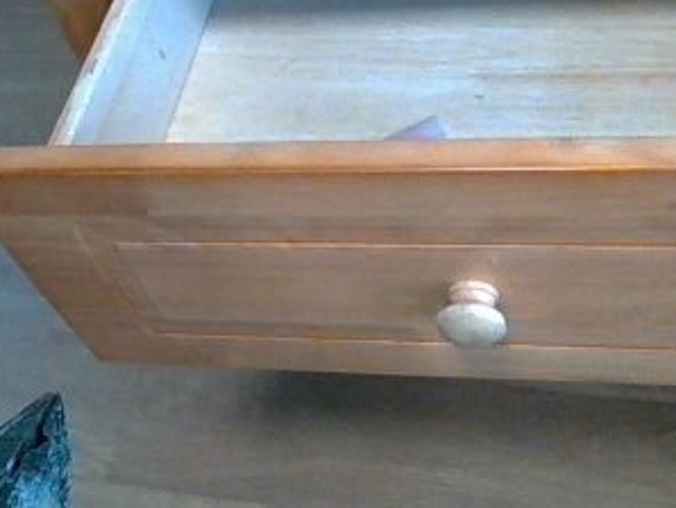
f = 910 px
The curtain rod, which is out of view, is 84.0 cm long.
the surface at [600, 295] or the surface at [611, 96] nearer to camera
The surface at [600, 295]

Pick the farther one: the surface at [411, 26] or the surface at [3, 182].
The surface at [411, 26]

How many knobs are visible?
Just one

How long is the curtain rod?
The curtain rod is 84.0 cm long.

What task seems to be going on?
It looks like someone or something is opening or closing a drawer, or reaching for what's in it.

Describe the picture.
An open wooden drawer with a round pale knob juts out above a wood-look floor, with a purplish object partly visible inside and something dark and greenish at the lower left.

How far do you reckon the surface at [611, 96] is from the drawer at [305, 273] in mm?
Around 185 millimetres

